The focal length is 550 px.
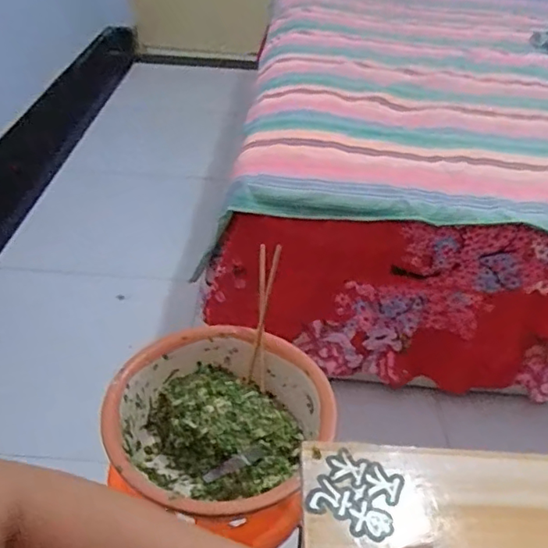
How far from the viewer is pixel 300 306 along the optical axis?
1.116m

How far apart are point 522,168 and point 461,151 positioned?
0.399 ft

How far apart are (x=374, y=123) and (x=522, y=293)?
460mm

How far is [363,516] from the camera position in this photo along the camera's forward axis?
1.529ft

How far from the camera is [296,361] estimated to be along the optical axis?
78.5cm

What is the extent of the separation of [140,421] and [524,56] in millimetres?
1572

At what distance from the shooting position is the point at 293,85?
131.2 centimetres

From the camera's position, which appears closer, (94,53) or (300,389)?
(300,389)

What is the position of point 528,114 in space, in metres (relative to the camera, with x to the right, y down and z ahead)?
(0.566, -0.352, 1.270)

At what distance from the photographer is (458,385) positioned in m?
1.218

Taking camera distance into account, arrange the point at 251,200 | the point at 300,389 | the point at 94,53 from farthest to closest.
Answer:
the point at 94,53 → the point at 251,200 → the point at 300,389

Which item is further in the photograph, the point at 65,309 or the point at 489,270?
the point at 65,309

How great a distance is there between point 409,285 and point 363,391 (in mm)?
347

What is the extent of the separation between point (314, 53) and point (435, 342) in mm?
809

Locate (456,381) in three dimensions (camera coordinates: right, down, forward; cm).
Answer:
(40.3, 23.8, 121.7)

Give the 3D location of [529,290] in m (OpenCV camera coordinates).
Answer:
(0.491, 0.034, 1.073)

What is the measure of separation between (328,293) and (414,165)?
303 millimetres

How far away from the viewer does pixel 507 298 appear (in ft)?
3.553

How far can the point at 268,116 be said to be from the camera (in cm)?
122.0

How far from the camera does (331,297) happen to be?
43.15 inches

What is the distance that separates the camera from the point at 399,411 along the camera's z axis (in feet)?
4.280

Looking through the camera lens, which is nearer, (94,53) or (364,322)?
(364,322)

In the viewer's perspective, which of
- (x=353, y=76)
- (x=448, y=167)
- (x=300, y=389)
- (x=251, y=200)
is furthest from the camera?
(x=353, y=76)
